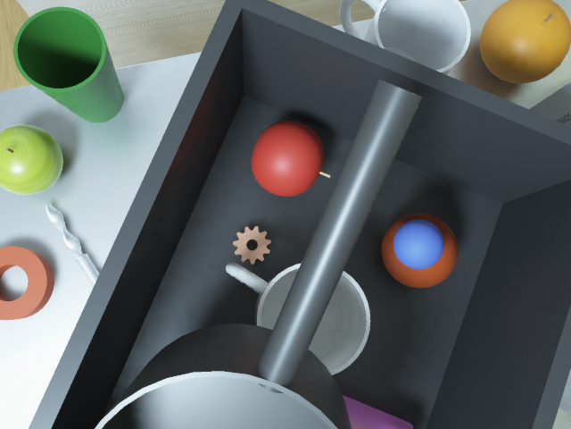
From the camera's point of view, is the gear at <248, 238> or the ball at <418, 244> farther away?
the gear

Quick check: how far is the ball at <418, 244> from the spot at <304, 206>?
13.6 cm

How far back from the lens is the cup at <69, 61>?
49.4 cm

